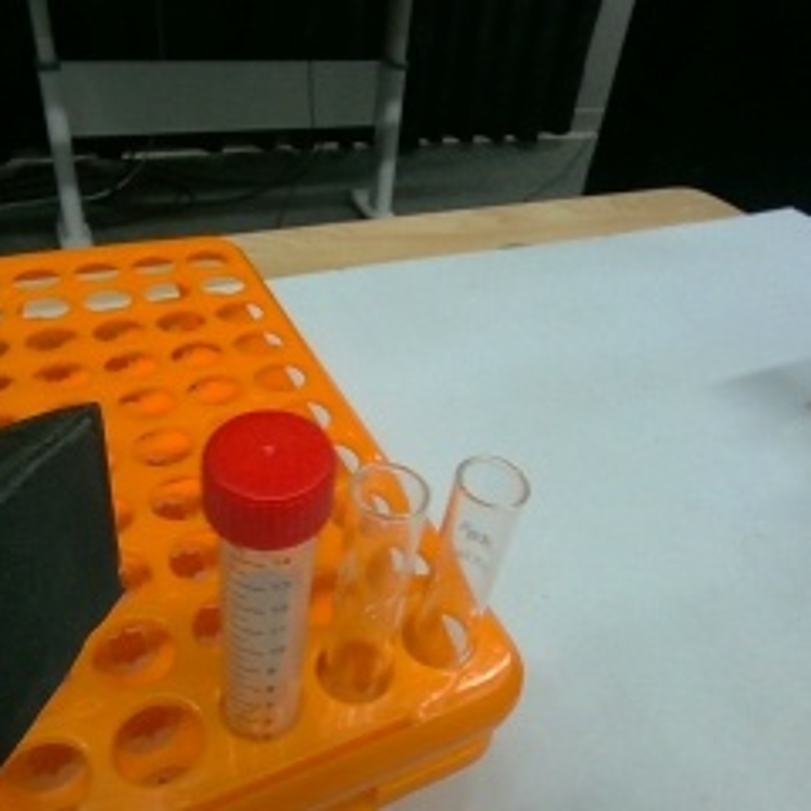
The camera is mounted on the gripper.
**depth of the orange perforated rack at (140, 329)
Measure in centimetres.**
27 centimetres

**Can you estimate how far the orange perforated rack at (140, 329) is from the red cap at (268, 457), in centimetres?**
18 centimetres

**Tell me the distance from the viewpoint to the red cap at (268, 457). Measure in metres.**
0.11 metres

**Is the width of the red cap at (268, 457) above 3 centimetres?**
No

